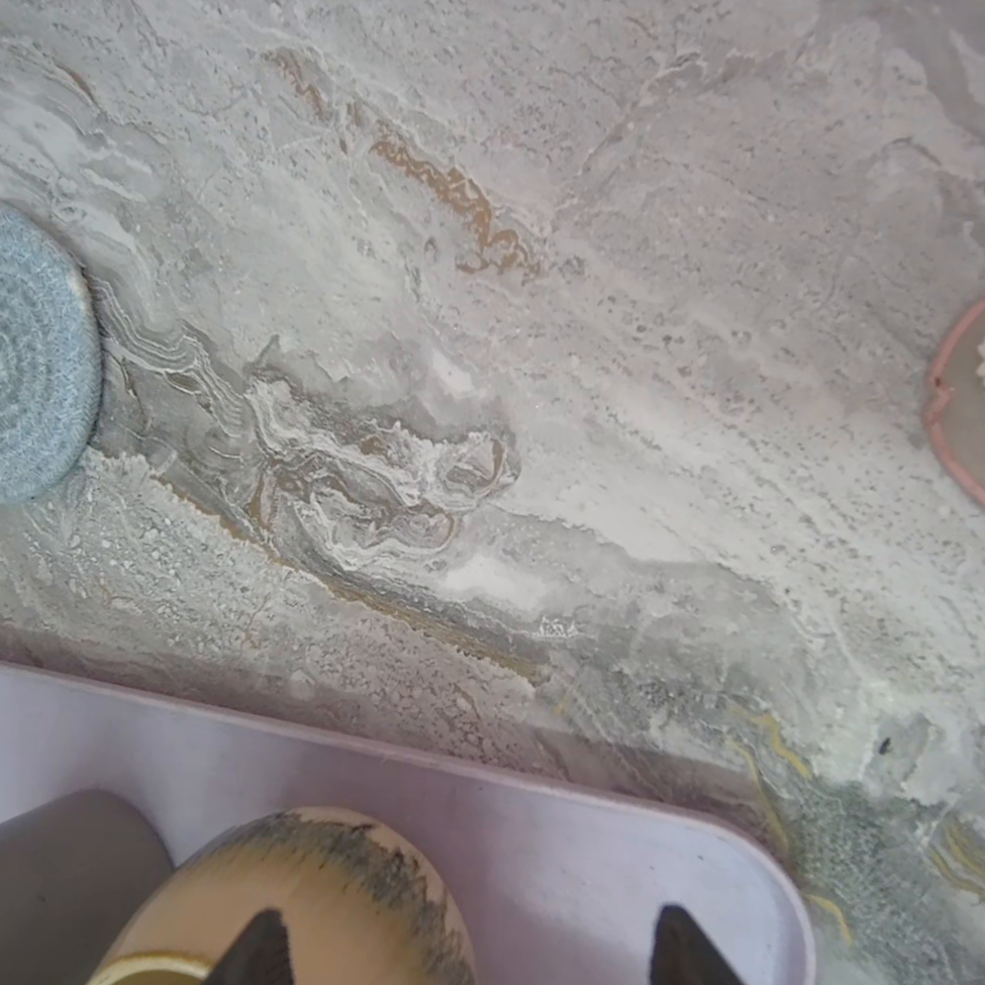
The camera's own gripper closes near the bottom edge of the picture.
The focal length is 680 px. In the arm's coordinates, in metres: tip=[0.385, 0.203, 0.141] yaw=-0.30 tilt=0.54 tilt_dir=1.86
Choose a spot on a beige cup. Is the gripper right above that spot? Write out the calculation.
Beige cup: at (366, 980)
Where the gripper would land: (584, 719)
Gap right in the image: about -0.041 m
Gap up in the image: about -0.043 m
Image right, in the arm's axes = (cos(yaw), sin(yaw)) = (cos(-0.30), sin(-0.30)) = (0.955, -0.296)
Image up, in the arm's axes = (-sin(yaw), cos(yaw)) = (0.296, 0.955)
Move = gap right * image right + gap up * image up = -0.041 * (0.955, -0.296) + (-0.043) * (0.296, 0.955) = (-0.052, -0.029) m
New position = tip + move = (0.385, 0.203) + (-0.052, -0.029) = (0.333, 0.174) m
Length of the move = sqrt((-0.052)^2 + (-0.029)^2) = 0.060 m
Lined up (within 0.02 m)? 0.060 >= 0.02, so no
